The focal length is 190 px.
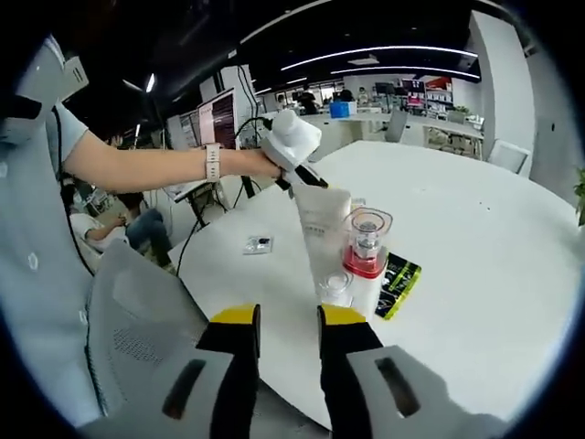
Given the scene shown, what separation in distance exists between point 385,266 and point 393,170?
1.910 ft

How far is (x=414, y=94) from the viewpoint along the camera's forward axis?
3.169 m

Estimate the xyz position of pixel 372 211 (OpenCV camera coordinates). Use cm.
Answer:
(7.1, -0.7, 15.6)

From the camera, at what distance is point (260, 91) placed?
15.005ft

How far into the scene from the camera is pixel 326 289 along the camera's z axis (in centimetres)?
15.9

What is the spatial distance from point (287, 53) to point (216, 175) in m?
5.099

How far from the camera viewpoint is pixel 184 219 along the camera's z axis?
5.315ft

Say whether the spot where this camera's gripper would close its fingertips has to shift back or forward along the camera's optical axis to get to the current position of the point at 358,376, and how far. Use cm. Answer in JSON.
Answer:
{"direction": "back", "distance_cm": 8.0}

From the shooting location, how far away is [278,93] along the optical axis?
4.609 m

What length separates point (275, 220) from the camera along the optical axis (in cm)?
48.8

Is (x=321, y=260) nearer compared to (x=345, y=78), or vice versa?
(x=321, y=260)

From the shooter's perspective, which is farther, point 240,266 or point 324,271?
point 240,266

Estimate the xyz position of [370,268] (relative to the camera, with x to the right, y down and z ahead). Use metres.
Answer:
(0.069, 0.043, 0.153)

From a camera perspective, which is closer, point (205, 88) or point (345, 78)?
point (205, 88)

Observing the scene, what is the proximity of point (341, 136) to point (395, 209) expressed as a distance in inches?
94.28

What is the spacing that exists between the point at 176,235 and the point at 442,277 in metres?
1.885

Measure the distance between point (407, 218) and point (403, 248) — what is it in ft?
0.344

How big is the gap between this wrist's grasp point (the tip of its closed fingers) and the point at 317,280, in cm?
10.1

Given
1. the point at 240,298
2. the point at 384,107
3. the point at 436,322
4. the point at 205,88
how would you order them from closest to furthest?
the point at 436,322 < the point at 240,298 < the point at 205,88 < the point at 384,107

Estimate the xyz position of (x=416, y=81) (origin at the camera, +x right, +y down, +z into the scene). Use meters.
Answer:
(2.964, -3.234, 2.915)

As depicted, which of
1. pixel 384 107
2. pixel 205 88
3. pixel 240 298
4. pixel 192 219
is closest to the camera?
pixel 240 298

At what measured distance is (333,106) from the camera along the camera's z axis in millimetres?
2428

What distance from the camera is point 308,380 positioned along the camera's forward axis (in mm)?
170

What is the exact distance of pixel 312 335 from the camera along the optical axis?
0.225 metres

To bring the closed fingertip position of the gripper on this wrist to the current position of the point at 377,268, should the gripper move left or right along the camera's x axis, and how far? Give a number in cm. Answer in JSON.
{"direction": "right", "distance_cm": 6.5}

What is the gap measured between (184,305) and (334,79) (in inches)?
236.26

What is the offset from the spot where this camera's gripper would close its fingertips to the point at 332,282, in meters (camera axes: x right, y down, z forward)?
(0.026, 0.000, 0.033)
